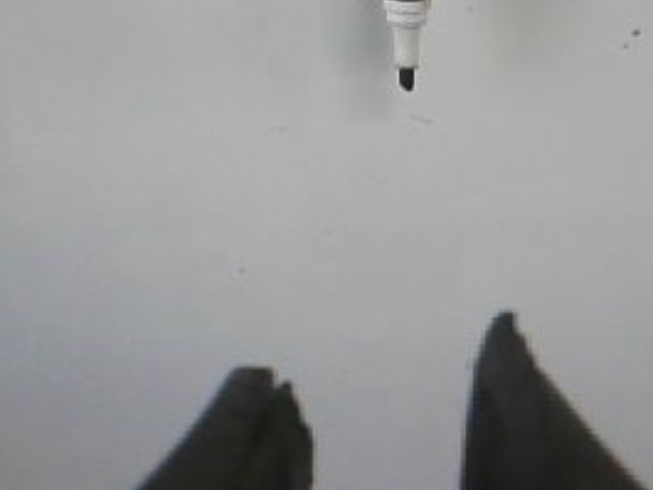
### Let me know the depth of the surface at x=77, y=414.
The estimated depth of the surface at x=77, y=414 from the camera is 45cm.

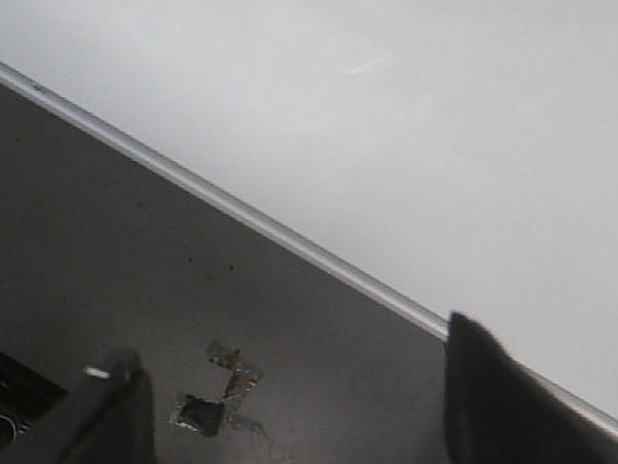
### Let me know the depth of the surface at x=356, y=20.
The estimated depth of the surface at x=356, y=20 from the camera is 34cm.

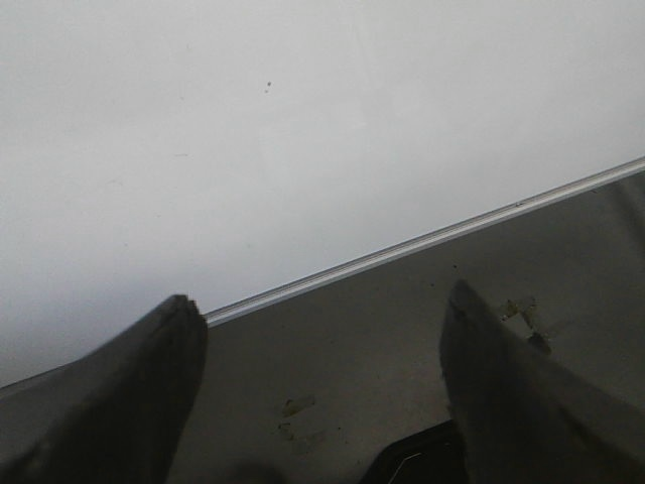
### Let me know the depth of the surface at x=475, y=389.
The estimated depth of the surface at x=475, y=389 from the camera is 10cm.

